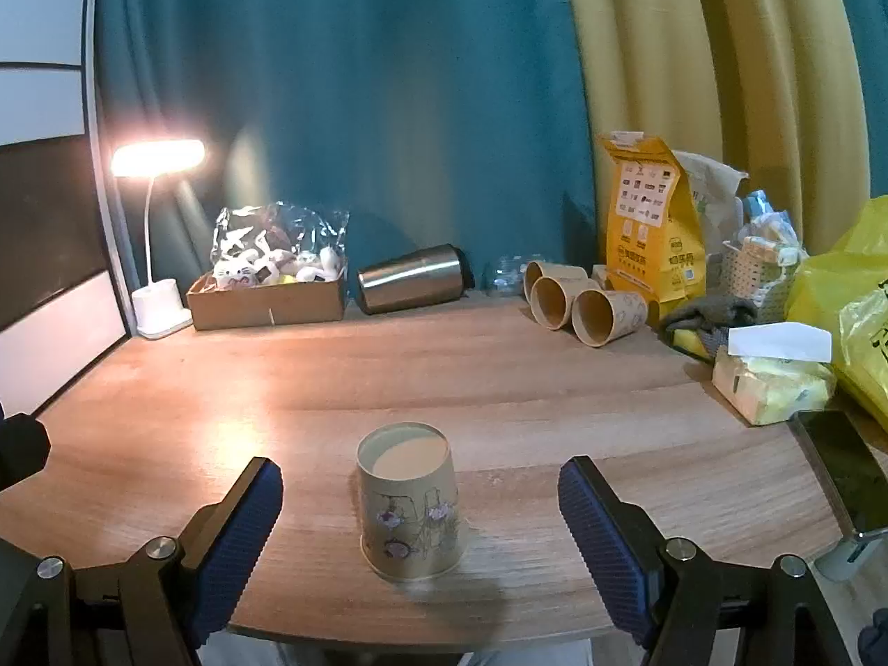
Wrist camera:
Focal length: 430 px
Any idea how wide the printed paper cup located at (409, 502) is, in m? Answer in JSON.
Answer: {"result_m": 0.055}
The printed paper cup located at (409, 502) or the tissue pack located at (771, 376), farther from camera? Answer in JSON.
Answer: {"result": "tissue pack"}
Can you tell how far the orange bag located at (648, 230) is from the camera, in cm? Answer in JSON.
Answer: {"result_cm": 49.0}
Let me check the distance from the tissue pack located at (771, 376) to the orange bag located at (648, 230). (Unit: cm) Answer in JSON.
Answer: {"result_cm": 26.1}
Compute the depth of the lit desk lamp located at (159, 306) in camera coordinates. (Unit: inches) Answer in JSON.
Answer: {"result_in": 24.7}
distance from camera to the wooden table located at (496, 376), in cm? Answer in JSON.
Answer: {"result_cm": 45.7}
